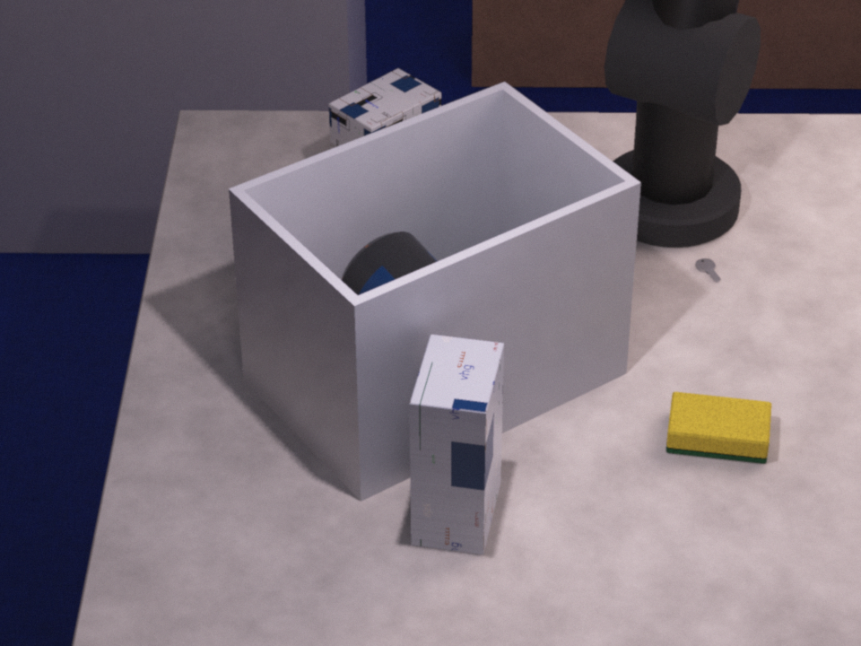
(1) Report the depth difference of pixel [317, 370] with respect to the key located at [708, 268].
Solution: Approx. -28 centimeters
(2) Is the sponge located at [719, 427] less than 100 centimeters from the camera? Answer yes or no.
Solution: No
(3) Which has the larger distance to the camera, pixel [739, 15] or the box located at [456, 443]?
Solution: Pixel [739, 15]
